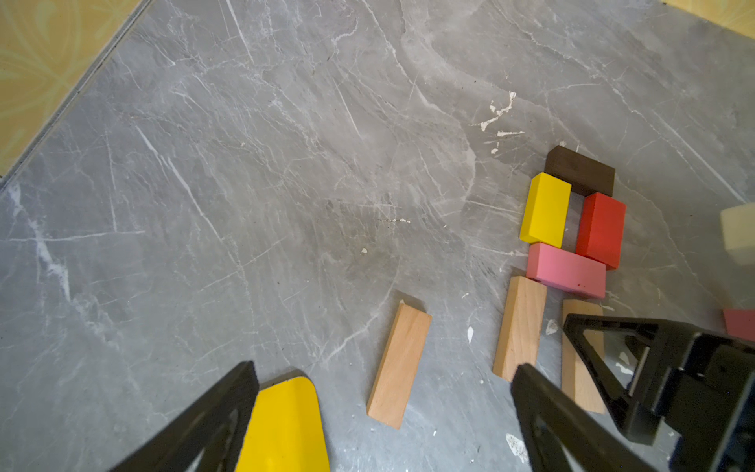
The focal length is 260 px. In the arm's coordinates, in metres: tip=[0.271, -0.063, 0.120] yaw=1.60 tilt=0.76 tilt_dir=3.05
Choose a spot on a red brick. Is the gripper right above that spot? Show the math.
Red brick: pixel (600, 229)
Going straight down, the gripper lands at: (362, 341)
Gap right in the image: about 0.209 m
Gap up in the image: about 0.086 m
Image right, in the arm's axes = (cos(yaw), sin(yaw)) = (cos(1.60), sin(1.60)) = (-0.029, 1.000)
Image up, in the arm's axes = (-sin(yaw), cos(yaw)) = (-1.000, -0.029)
Move = gap right * image right + gap up * image up = 0.209 * (-0.029, 1.000) + 0.086 * (-1.000, -0.029) = (-0.092, 0.207) m
Goal = tip + move = (0.271, -0.063) + (-0.092, 0.207) = (0.179, 0.144) m
Length of the move = sqrt((-0.092)^2 + 0.207^2) = 0.227 m
Lined up (within 0.02 m)? 0.227 >= 0.02, so no
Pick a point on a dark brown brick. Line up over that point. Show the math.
Dark brown brick: pixel (580, 170)
Going straight down, the gripper lands at: (362, 341)
Gap right in the image: about 0.201 m
Gap up in the image: about 0.140 m
Image right, in the arm's axes = (cos(yaw), sin(yaw)) = (cos(1.60), sin(1.60)) = (-0.029, 1.000)
Image up, in the arm's axes = (-sin(yaw), cos(yaw)) = (-1.000, -0.029)
Move = gap right * image right + gap up * image up = 0.201 * (-0.029, 1.000) + 0.140 * (-1.000, -0.029) = (-0.146, 0.197) m
Goal = tip + move = (0.271, -0.063) + (-0.146, 0.197) = (0.125, 0.134) m
Length of the move = sqrt((-0.146)^2 + 0.197^2) = 0.245 m
Lined up before moving (within 0.02 m)? 0.245 >= 0.02, so no
